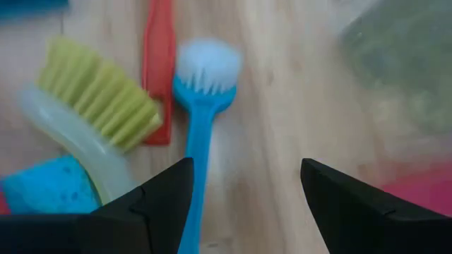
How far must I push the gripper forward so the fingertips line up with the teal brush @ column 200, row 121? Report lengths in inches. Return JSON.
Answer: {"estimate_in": 1.9}
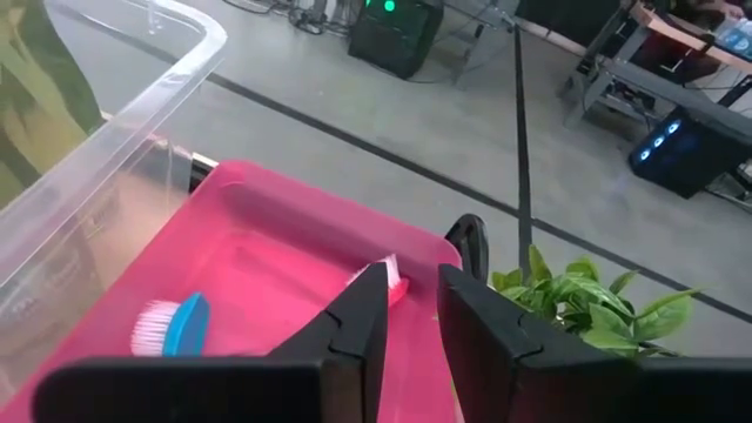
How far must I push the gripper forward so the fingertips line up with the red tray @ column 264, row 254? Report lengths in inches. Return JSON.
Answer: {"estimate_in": 7.3}
